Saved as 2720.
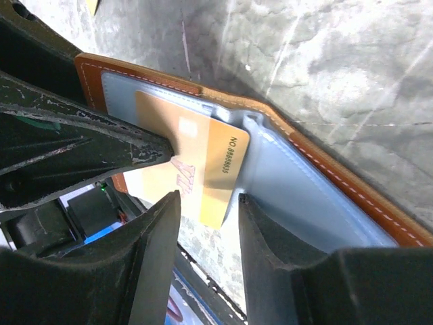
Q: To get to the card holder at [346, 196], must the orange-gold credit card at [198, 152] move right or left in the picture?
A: Right.
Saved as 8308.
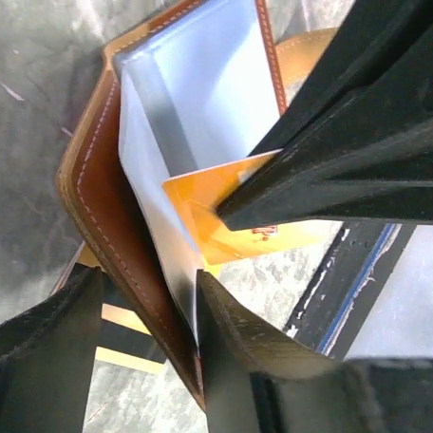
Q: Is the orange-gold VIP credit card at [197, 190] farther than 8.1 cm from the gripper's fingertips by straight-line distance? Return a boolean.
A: False
